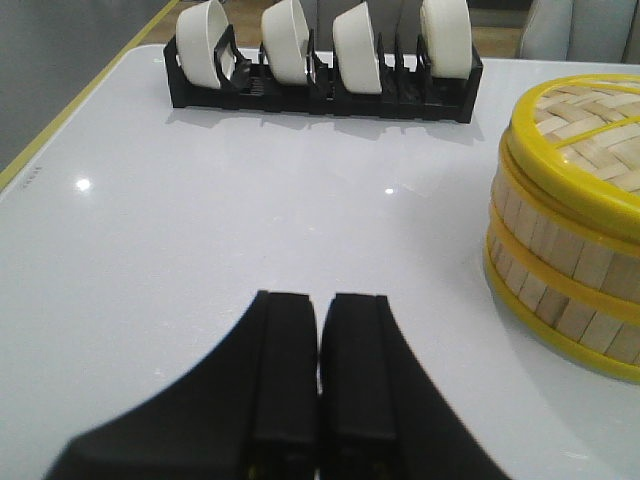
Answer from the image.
Prompt: Give the depth of the point at (346, 389) relative to the camera. (in millimeters)
Response: 84

Prompt: Is the point at (609, 423) further away from the camera than the point at (434, 84)?
Response: no

Prompt: Which has the lower depth value, the point at (98, 243) or the point at (612, 338)?
Response: point at (612, 338)

Prompt: Give the depth of the point at (608, 213) relative to the camera. (in millimeters)
Response: 300

Prompt: Estimate the distance that separates the point at (608, 213) and the point at (612, 338). (in millimeters)
Response: 106

